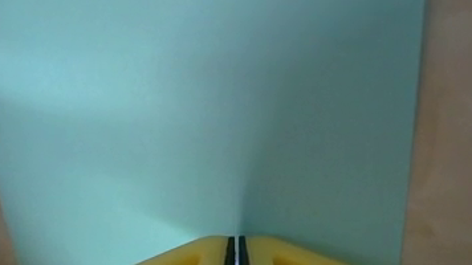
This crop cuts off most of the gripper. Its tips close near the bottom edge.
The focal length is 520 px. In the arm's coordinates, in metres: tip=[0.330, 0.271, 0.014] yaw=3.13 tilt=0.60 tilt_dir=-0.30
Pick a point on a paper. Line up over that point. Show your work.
Paper: pixel (188, 41)
Going straight down, the gripper lands at: (245, 253)
Gap right in the picture ≈ -0.009 m
Gap up in the picture ≈ 0.039 m
Picture right, in the arm's axes = (cos(yaw), sin(yaw)) = (cos(3.13), sin(3.13)) = (-1.000, 0.012)
Picture up, in the arm's axes = (-sin(yaw), cos(yaw)) = (-0.012, -1.000)
Move = gap right × picture right + gap up × picture up = -0.009 × (-1.000, 0.012) + 0.039 × (-0.012, -1.000) = (0.009, -0.039) m
New position = tip + move = (0.330, 0.271) + (0.009, -0.039) = (0.339, 0.232) m
Length of the move = √(0.009² + (-0.039)²) = 0.040 m
Lined up before moving (within 0.02 m)? 0.040 ≥ 0.02, so no
